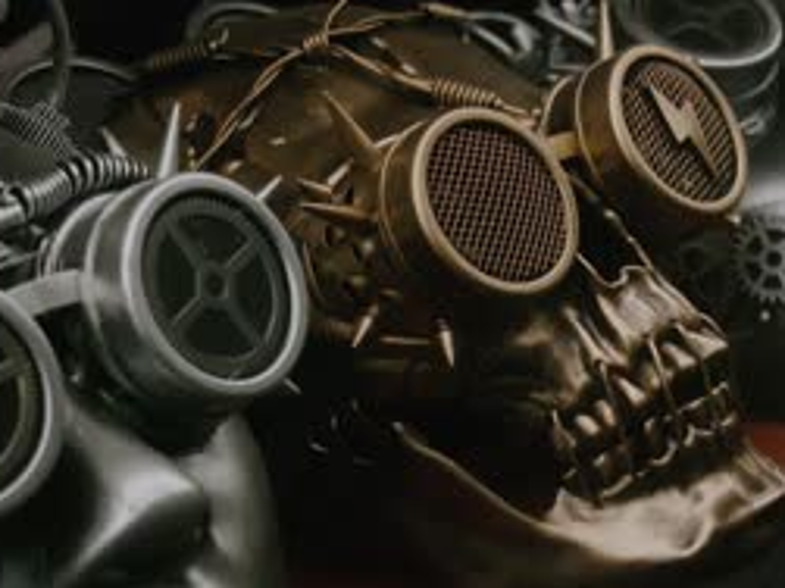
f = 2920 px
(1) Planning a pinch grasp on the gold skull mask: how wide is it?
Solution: 17.0 cm.
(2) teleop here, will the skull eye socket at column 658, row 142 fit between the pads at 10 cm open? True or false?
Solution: True.
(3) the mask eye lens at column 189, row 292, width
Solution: 6.6 cm.
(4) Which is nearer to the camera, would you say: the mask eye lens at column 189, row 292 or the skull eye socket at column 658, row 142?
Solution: The mask eye lens.
